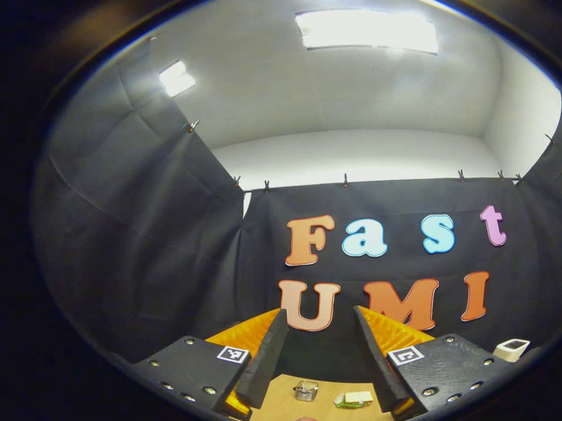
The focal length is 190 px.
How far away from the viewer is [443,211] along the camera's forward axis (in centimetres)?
77.4

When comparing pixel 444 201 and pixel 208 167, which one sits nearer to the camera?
pixel 444 201

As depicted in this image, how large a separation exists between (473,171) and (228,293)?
2589mm

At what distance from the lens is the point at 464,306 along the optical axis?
0.458 metres

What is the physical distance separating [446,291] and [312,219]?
87.2 centimetres

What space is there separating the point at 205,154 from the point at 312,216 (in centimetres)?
82.0

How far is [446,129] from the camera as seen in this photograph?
1.454 metres

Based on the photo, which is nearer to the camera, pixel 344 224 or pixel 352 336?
pixel 352 336

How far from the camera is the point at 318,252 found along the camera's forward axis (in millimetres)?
977

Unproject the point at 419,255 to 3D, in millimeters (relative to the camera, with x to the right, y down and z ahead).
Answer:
(678, 263, 734)

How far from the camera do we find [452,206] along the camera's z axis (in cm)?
76.0

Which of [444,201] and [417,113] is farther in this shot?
[417,113]

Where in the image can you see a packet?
[353, 399]

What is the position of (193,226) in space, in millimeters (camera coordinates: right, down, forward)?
(-459, 88, 914)

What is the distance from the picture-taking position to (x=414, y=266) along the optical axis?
0.716m

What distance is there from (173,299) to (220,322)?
319 mm

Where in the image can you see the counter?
(278,405)

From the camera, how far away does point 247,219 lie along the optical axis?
4.239ft

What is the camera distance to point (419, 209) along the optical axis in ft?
2.783
